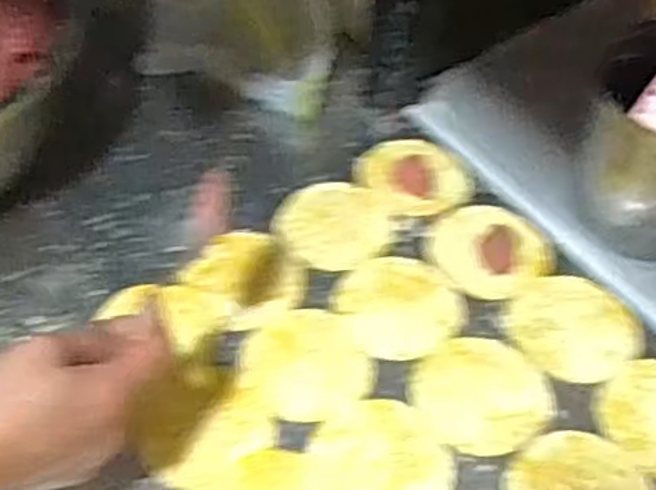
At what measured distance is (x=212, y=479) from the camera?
547 millimetres

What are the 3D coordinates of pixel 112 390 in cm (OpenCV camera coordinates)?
(-10.9, 7.3, 44.7)

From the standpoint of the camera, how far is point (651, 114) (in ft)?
2.254

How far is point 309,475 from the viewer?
0.553m

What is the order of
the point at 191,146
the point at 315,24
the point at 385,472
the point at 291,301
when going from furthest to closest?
the point at 315,24 → the point at 191,146 → the point at 291,301 → the point at 385,472

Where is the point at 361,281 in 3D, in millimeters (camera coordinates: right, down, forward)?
(24, 26, 651)

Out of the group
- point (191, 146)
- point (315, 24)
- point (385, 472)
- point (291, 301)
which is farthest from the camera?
point (315, 24)

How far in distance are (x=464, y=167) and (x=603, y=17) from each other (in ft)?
0.790

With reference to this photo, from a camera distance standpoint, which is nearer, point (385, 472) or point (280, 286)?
point (385, 472)

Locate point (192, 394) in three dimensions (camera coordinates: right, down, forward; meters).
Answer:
(-0.088, 0.097, 0.580)

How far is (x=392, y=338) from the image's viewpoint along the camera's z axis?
2.029 ft

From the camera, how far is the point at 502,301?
0.642 metres

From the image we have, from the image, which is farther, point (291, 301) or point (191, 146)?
point (191, 146)

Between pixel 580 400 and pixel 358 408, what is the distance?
0.478 ft

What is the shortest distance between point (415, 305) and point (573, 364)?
0.365 feet

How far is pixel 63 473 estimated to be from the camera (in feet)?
1.407

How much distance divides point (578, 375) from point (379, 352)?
0.132m

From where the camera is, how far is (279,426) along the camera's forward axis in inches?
22.51

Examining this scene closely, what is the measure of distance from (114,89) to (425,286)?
0.343 metres

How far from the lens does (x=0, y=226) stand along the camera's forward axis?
2.144 feet

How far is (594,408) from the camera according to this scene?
1.960 feet

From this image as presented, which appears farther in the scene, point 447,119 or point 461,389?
point 447,119

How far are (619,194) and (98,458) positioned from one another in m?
0.423
